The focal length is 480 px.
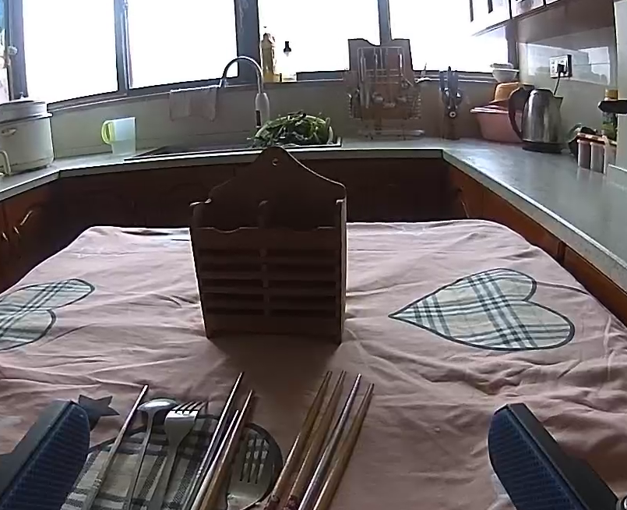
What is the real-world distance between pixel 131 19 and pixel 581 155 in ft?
7.183

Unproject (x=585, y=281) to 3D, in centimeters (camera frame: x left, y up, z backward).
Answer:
(-38.5, -3.5, -60.0)

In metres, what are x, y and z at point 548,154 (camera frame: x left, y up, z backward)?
(-0.793, 0.337, -1.454)

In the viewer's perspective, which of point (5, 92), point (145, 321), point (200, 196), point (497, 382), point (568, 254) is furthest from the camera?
point (5, 92)

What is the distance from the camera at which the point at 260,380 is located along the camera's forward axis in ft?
1.319

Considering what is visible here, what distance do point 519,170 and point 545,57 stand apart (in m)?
1.030

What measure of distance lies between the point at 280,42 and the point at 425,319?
6.628ft

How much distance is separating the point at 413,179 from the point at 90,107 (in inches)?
63.75

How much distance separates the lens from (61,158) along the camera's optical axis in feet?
6.875

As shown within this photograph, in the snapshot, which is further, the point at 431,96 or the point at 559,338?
the point at 431,96

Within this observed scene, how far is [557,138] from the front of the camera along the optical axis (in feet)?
4.961

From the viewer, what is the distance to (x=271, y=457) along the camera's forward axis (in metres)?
0.310

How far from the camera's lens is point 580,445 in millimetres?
279

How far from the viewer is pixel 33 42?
86.63 inches

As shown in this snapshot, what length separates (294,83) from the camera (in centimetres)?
203.9

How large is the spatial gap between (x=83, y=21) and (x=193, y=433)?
2578mm

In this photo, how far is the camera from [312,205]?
49.0cm

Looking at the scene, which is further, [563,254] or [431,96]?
[431,96]

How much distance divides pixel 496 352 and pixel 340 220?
192 millimetres

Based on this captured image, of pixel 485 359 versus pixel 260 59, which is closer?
pixel 485 359

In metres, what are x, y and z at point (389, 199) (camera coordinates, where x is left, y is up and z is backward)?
(-0.257, 0.189, -1.611)

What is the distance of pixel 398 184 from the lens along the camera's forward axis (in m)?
1.594

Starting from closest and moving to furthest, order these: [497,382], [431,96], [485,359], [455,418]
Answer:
[455,418], [497,382], [485,359], [431,96]
